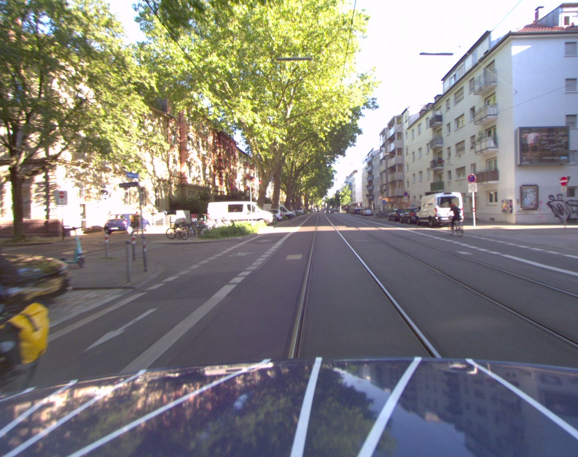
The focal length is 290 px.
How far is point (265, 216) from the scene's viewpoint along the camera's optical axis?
86.1 feet

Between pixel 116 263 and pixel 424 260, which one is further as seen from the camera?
pixel 116 263

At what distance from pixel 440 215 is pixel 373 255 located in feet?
42.6

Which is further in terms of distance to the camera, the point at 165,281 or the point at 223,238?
the point at 223,238

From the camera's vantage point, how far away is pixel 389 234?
16.4 metres

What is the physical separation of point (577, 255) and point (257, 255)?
10937 millimetres

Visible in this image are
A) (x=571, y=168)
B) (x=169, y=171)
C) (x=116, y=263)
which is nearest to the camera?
(x=116, y=263)

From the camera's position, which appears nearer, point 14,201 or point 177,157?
point 14,201

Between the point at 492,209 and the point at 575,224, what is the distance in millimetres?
5503

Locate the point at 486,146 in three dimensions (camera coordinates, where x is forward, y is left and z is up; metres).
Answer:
(22.55, -16.66, 6.90)

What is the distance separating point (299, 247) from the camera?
12.7 metres

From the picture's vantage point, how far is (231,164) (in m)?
57.2

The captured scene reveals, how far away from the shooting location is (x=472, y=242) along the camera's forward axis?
12119 millimetres

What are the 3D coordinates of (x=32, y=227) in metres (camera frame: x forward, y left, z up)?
(21.19, 16.58, 0.14)

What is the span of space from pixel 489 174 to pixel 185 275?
80.0 ft

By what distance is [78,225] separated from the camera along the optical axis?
74.0 ft

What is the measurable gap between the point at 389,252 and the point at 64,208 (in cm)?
1799

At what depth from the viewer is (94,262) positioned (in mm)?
11575

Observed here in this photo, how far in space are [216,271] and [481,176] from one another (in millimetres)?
24348

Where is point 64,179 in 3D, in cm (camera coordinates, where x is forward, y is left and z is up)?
(2141, 1499, 338)

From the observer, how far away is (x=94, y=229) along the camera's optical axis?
24.0m

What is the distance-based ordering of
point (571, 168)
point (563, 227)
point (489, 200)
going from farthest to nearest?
point (489, 200) > point (571, 168) > point (563, 227)

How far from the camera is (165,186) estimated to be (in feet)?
112
